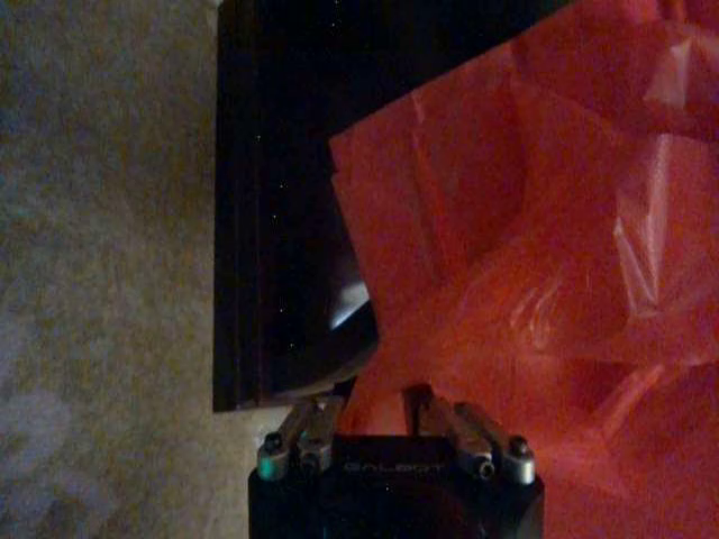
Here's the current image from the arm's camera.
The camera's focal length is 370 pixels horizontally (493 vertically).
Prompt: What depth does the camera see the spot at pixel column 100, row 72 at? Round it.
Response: 37 cm

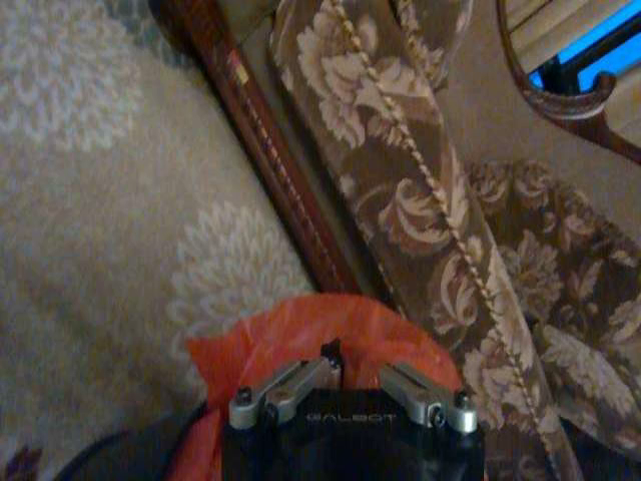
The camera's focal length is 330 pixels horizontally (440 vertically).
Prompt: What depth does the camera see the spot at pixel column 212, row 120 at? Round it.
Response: 82 cm

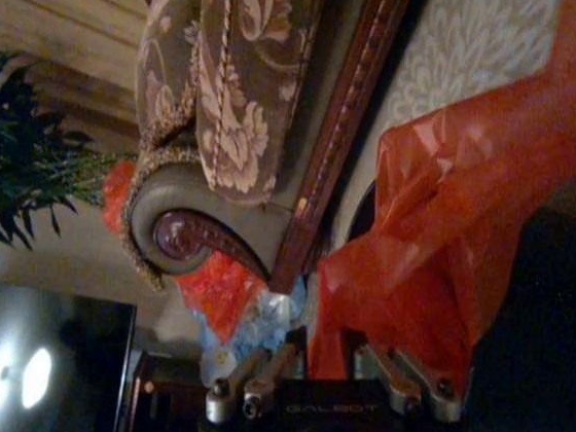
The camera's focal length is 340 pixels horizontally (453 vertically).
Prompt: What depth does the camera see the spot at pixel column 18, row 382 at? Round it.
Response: 191 cm

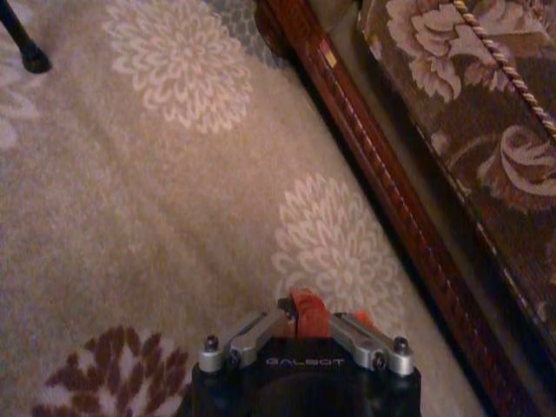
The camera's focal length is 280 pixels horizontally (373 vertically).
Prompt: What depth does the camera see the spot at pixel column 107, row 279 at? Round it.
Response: 42 cm

